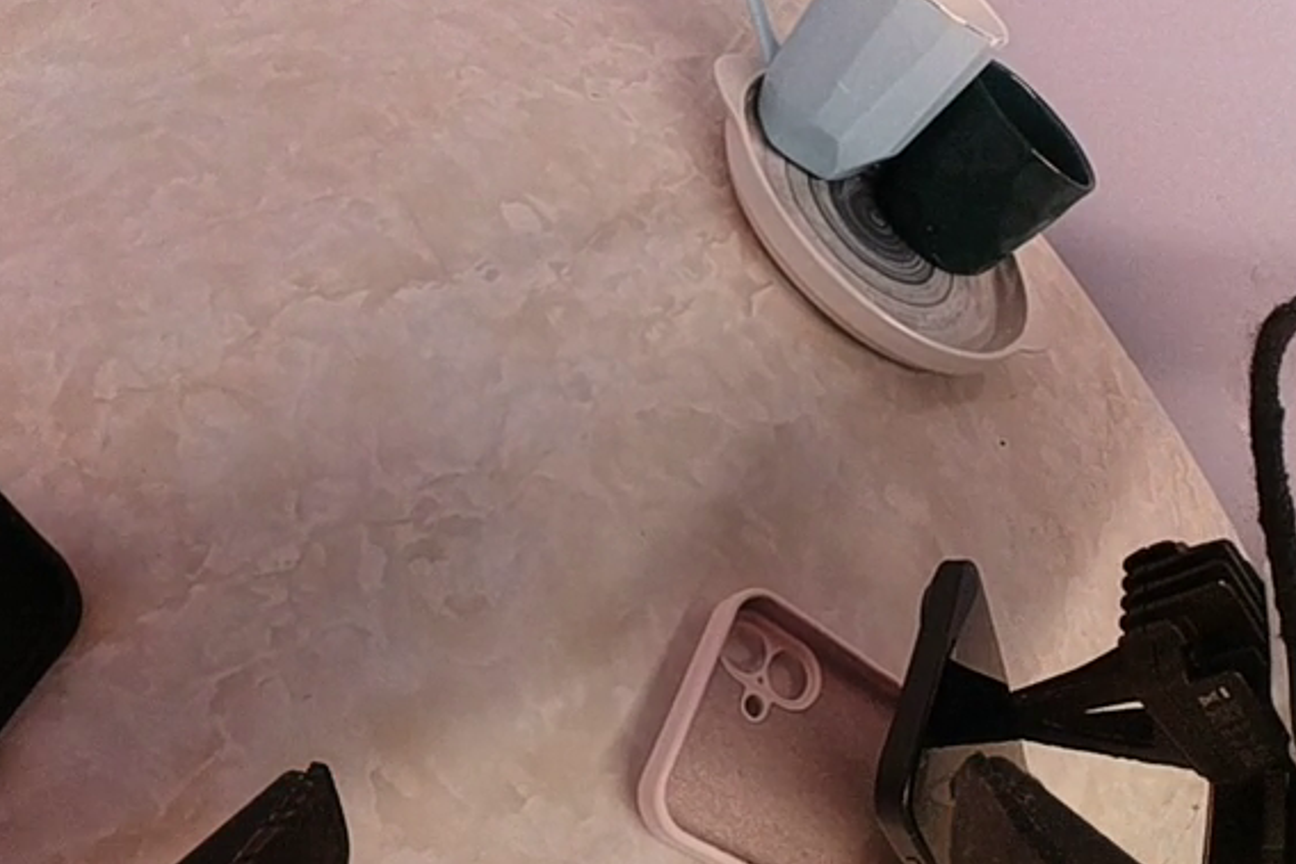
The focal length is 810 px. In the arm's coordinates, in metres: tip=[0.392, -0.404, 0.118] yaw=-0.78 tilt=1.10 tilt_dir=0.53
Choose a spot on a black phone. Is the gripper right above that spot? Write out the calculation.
Black phone: at (934, 748)
Spot straight below the gripper: (447, 844)
Error right in the picture ≈ 0.087 m
Error up in the picture ≈ 0.016 m
Picture right, in the arm's axes = (cos(yaw), sin(yaw)) = (cos(-0.78), sin(-0.78)) = (0.711, -0.703)
Picture up, in the arm's axes = (-sin(yaw), cos(yaw)) = (0.703, 0.711)
Move = error right · picture right + error up · picture up = 0.087 · (0.711, -0.703) + 0.016 · (0.703, 0.711) = (0.073, -0.050) m
Goal = tip + move = (0.392, -0.404) + (0.073, -0.050) = (0.465, -0.454) m
Length of the move = √(0.073² + (-0.050)²) = 0.088 m
Lined up (within 0.02 m)? 0.088 ≥ 0.02, so no
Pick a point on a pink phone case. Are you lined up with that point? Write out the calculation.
Pink phone case: at (781, 783)
Spot straight below the gripper: (447, 844)
Error right in the picture ≈ 0.101 m
Error up in the picture ≈ 0.021 m
Picture right, in the arm's axes = (cos(yaw), sin(yaw)) = (cos(-0.78), sin(-0.78)) = (0.711, -0.703)
Picture up, in the arm's axes = (-sin(yaw), cos(yaw)) = (0.703, 0.711)
Move = error right · picture right + error up · picture up = 0.101 · (0.711, -0.703) + 0.021 · (0.703, 0.711) = (0.087, -0.056) m
Goal = tip + move = (0.392, -0.404) + (0.087, -0.056) = (0.479, -0.460) m
Length of the move = √(0.087² + (-0.056)²) = 0.103 m
Lined up (within 0.02 m)? 0.103 ≥ 0.02, so no
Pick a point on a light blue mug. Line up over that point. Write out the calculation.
Light blue mug: at (872, 53)
Spot straight below the gripper: (447, 844)
Error right in the picture ≈ 0.121 m
Error up in the picture ≈ 0.281 m
Picture right, in the arm's axes = (cos(yaw), sin(yaw)) = (cos(-0.78), sin(-0.78)) = (0.711, -0.703)
Picture up, in the arm's axes = (-sin(yaw), cos(yaw)) = (0.703, 0.711)
Move = error right · picture right + error up · picture up = 0.121 · (0.711, -0.703) + 0.281 · (0.703, 0.711) = (0.284, 0.115) m
Goal = tip + move = (0.392, -0.404) + (0.284, 0.115) = (0.676, -0.289) m
Length of the move = √(0.284² + 0.115²) = 0.306 m
Lined up already (within 0.02 m)? 0.306 ≥ 0.02, so no
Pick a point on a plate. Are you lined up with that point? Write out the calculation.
Plate: at (906, 338)
Spot straight below the gripper: (447, 844)
Error right in the picture ≈ 0.165 m
Error up in the picture ≈ 0.190 m
Picture right, in the arm's axes = (cos(yaw), sin(yaw)) = (cos(-0.78), sin(-0.78)) = (0.711, -0.703)
Picture up, in the arm's axes = (-sin(yaw), cos(yaw)) = (0.703, 0.711)
Move = error right · picture right + error up · picture up = 0.165 · (0.711, -0.703) + 0.190 · (0.703, 0.711) = (0.251, 0.019) m
Goal = tip + move = (0.392, -0.404) + (0.251, 0.019) = (0.643, -0.385) m
Length of the move = √(0.251² + 0.019²) = 0.252 m
Lined up (within 0.02 m)? 0.252 ≥ 0.02, so no
